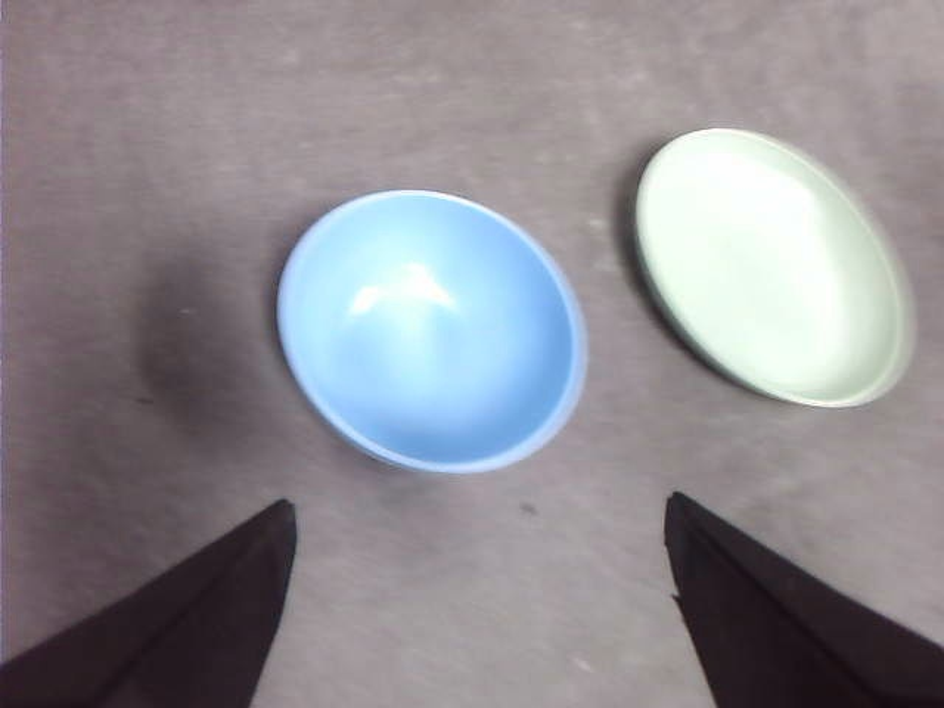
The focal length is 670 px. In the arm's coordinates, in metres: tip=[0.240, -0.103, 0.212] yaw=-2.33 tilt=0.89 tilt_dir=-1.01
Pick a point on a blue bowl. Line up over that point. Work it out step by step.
Blue bowl: at (429, 329)
Spot straight below the gripper: (359, 631)
Error right in the image ~ 0.023 m
Error up in the image ~ 0.144 m
Image right, in the arm's axes = (cos(yaw), sin(yaw)) = (cos(-2.33), sin(-2.33)) = (-0.688, -0.725)
Image up, in the arm's axes = (-sin(yaw), cos(yaw)) = (0.725, -0.688)
Move = error right * image right + error up * image up = 0.023 * (-0.688, -0.725) + 0.144 * (0.725, -0.688) = (0.089, -0.116) m
Target = tip + move = (0.240, -0.103) + (0.089, -0.116) = (0.329, -0.219) m
Length of the move = sqrt(0.089**2 + (-0.116)**2) = 0.146 m
Lined up already (within 0.02 m)? 0.146 >= 0.02, so no
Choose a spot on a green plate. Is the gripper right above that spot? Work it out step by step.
Green plate: at (770, 266)
Spot straight below the gripper: (359, 631)
Error right in the image ~ 0.253 m
Error up in the image ~ 0.232 m
Image right, in the arm's axes = (cos(yaw), sin(yaw)) = (cos(-2.33), sin(-2.33)) = (-0.688, -0.725)
Image up, in the arm's axes = (-sin(yaw), cos(yaw)) = (0.725, -0.688)
Move = error right * image right + error up * image up = 0.253 * (-0.688, -0.725) + 0.232 * (0.725, -0.688) = (-0.006, -0.343) m
Target = tip + move = (0.240, -0.103) + (-0.006, -0.343) = (0.234, -0.446) m
Length of the move = sqrt((-0.006)**2 + (-0.343)**2) = 0.343 m
Lined up (within 0.02 m)? 0.343 >= 0.02, so no
